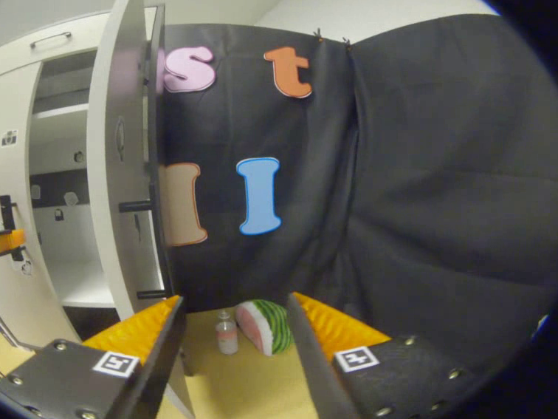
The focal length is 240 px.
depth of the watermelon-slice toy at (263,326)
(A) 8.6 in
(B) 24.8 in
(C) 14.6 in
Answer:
B
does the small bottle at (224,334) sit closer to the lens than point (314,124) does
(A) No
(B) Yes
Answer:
B
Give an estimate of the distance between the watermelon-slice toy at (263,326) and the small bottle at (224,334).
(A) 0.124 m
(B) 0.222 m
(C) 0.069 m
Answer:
A
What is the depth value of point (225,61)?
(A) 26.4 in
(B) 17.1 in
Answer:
A
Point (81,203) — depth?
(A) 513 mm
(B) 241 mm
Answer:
A
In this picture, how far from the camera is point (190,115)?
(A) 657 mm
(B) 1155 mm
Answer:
A
